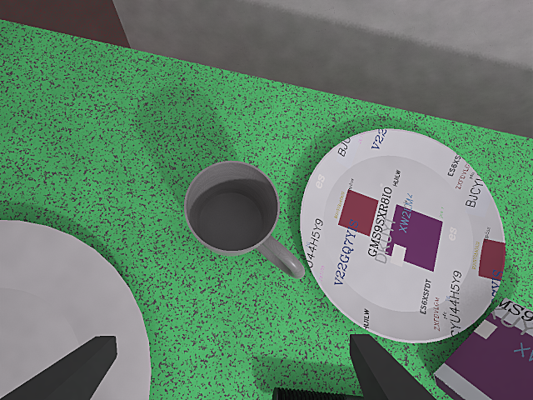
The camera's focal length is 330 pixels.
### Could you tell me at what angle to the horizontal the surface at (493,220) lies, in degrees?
28

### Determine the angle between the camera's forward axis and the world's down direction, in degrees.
17

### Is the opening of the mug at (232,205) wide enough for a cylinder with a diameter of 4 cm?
yes

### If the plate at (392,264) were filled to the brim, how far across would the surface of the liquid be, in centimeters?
20

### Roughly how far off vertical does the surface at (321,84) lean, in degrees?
0

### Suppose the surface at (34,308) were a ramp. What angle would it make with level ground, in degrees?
0

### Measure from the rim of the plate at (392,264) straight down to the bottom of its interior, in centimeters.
1

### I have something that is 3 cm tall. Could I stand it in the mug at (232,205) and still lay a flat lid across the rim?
yes

